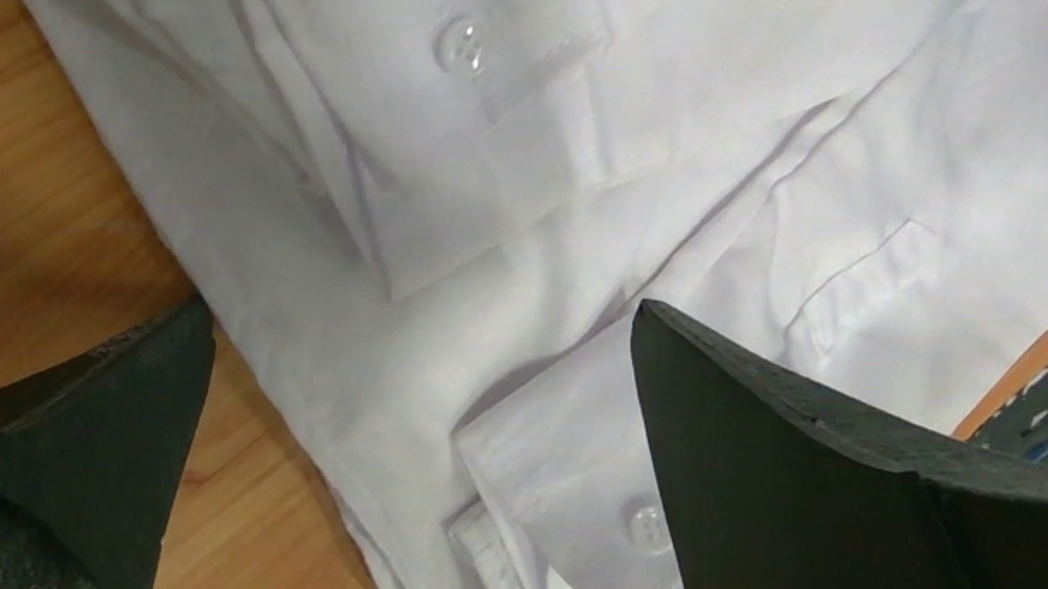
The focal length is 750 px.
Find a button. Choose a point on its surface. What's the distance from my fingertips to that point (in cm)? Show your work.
Where the fingertips would meet: at (418, 315), depth ~ 14.9 cm
Button: at (459, 40), depth ~ 13.8 cm
Forward = object depth - fingertip depth = 13.8 - 14.9 = -1.1 cm
Right of the fingertips ~ 0.8 cm
Down from the fingertips ~ -5.2 cm
Distance = sqrt(forward**2 + right**2 + down**2) = sqrt((-1.1)**2 + 0.8**2 + (-5.2)**2) = 5.4 cm
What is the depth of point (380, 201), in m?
0.146
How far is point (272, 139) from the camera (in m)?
0.138
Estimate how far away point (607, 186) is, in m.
0.174
